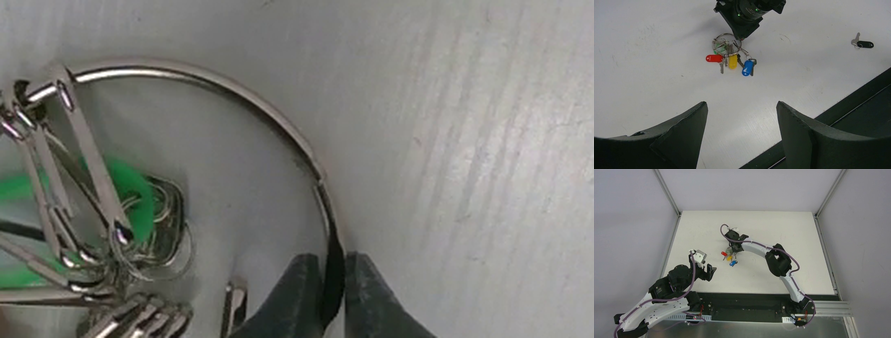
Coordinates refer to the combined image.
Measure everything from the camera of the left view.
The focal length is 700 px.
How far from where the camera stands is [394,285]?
153 millimetres

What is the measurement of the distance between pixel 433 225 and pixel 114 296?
0.07 metres

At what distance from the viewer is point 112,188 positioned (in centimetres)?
14.1

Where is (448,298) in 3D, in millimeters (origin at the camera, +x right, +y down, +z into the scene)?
(34, 29, 154)

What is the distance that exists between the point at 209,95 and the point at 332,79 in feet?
0.08

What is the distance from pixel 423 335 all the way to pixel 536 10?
7.5 cm

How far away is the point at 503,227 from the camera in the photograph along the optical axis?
149 mm

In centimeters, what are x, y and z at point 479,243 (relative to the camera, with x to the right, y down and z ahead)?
(4.0, 1.6, 15.0)

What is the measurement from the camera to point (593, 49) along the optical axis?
0.457 feet

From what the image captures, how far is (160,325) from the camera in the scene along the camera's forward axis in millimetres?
150

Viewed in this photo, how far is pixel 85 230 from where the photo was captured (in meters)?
0.14

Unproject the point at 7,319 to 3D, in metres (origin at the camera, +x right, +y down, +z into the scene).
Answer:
(-0.063, 0.033, 0.156)

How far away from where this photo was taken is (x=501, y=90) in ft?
0.47

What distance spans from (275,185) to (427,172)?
3.2cm

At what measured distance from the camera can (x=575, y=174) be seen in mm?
146

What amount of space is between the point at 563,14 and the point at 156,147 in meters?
0.09

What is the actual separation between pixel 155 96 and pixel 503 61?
0.232 feet

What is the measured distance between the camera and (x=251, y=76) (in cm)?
14.2
